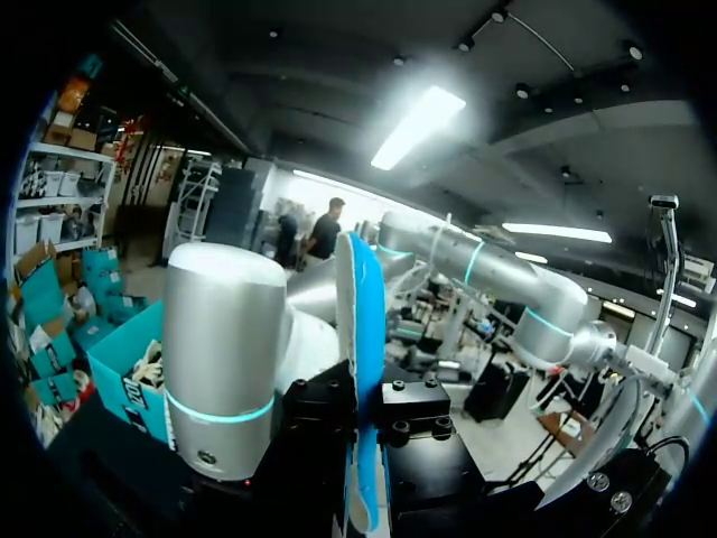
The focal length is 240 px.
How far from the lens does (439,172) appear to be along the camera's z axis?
3.449 metres

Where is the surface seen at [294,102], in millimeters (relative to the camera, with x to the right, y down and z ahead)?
(-1071, -2609, 2763)

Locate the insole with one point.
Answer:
(364, 337)

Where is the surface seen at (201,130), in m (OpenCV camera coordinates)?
(-3.098, -2.736, 3.037)

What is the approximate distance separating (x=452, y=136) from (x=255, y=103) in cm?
321.5

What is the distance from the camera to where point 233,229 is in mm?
1590

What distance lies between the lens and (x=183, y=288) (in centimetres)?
10.6

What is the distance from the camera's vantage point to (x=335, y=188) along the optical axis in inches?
184.52

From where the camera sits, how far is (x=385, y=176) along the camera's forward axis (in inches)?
182.08

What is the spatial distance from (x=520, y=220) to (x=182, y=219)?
637.4 centimetres

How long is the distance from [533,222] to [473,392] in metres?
3.687

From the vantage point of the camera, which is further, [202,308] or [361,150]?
[361,150]

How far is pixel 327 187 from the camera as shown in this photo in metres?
4.671

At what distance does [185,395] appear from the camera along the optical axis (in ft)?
0.345

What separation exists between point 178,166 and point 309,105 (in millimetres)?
2574

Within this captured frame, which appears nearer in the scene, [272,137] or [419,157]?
[419,157]

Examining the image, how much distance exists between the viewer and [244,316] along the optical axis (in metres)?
0.123

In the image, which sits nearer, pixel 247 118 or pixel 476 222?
pixel 247 118
